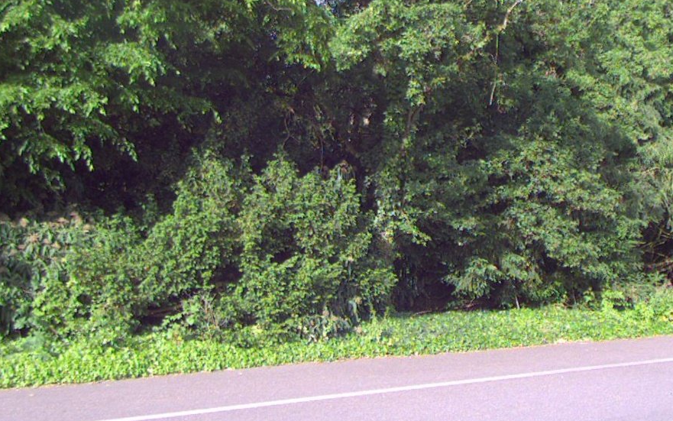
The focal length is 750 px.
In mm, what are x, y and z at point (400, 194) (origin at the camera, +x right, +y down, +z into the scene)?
(1104, -268, 13156)

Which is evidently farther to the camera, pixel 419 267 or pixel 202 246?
pixel 419 267

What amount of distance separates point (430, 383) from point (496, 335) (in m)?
3.24

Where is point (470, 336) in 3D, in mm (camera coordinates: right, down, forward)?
(2007, 1816, 11352)

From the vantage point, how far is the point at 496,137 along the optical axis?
1458 centimetres

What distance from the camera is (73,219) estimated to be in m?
10.4

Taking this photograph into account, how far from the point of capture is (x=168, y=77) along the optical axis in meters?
11.6

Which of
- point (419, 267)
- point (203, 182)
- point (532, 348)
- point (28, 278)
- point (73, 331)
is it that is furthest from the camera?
point (419, 267)

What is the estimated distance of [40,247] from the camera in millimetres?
9544

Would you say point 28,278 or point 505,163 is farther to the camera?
point 505,163

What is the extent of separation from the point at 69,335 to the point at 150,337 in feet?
3.35

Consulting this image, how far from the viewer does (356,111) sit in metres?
15.3

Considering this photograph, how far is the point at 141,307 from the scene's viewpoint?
951 centimetres

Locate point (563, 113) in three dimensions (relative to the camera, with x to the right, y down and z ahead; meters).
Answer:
(4.20, -1.73, 14.34)

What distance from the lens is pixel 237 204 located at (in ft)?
34.6

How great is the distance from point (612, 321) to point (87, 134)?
30.6 ft

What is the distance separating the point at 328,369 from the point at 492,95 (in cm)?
642

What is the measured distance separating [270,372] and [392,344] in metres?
2.11

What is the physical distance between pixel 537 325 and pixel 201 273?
5941 mm

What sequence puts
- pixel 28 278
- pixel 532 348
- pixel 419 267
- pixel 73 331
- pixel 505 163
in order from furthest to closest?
pixel 419 267, pixel 505 163, pixel 532 348, pixel 28 278, pixel 73 331

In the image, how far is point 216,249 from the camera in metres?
9.81

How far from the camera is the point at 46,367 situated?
8.26 m

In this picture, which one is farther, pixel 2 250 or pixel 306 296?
pixel 306 296
